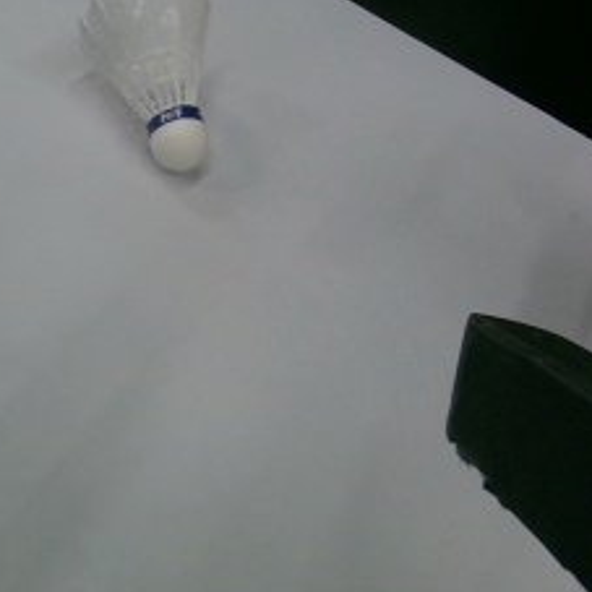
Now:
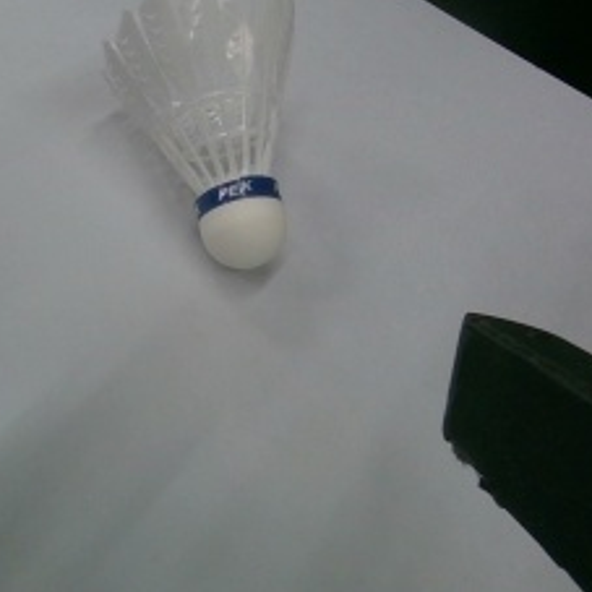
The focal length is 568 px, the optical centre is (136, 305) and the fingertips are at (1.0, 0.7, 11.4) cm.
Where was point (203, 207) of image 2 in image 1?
[151, 129]
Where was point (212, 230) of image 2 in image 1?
[156, 143]
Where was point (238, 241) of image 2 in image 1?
[174, 149]
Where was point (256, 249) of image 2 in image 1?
[188, 155]
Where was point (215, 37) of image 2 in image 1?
[153, 14]
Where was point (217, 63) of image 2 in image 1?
[156, 32]
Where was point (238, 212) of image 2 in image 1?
[173, 129]
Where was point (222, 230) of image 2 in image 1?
[163, 142]
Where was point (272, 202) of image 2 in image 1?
[197, 123]
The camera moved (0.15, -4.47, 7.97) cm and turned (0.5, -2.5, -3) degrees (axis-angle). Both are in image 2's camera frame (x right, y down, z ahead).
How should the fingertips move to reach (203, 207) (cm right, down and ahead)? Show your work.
Same point in image 1: (151, 129)
Lens distortion: small
Without the rotation = (151, 129) rotated by (-0.5, 2.5, 3) degrees = (185, 136)
Shift in y = 136 - 207 = -71 px
Pixels from centre = 136 - 305 = -169 px
Depth = (focal length * move down - pixels from centre * move ahead) / shift = (568 * (-4.47) - (-169) * 7.97) / (-71) = (-2538.96 - (-1346.93)) / (-71) = -1192.03 / (-71) = 16.8 cm
Right of the camera = (x - centre x) * depth / focal length = (203 - 136) * 16.8 / 568 = 2.0 cm
Down from the camera = (y - centre y) * depth / focal length = (207 - 305) * 16.8 / 568 = -2.9 cm
From the fingertips = (right, down, depth) - fingertips = (2.0, -2.9, 16.8) - (1.0, 0.7, 11.4) = (1.0, -3.6, 5.4) cm
Between the fingers? no
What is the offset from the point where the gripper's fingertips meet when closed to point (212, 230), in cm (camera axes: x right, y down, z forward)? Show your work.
Same point in image 1: (156, 143)
Lens distortion: small
Without the rotation = (156, 143) rotated by (-0.5, 2.5, 3) degrees = (189, 150)
Shift in y = 150 - 230 = -80 px
Pixels from centre = 150 - 305 = -155 px
Depth = (focal length * move down - pixels from centre * move ahead) / shift = (568 * (-4.47) - (-155) * 7.97) / (-80) = (-2538.96 - (-1235.35)) / (-80) = -1303.61 / (-80) = 16.3 cm
Right of the camera = (x - centre x) * depth / focal length = (212 - 136) * 16.3 / 568 = 2.2 cm
Down from the camera = (y - centre y) * depth / focal length = (230 - 305) * 16.3 / 568 = -2.2 cm
From the fingertips = (right, down, depth) - fingertips = (2.2, -2.2, 16.3) - (1.0, 0.7, 11.4) = (1.2, -2.9, 4.9) cm
Between the fingers? no
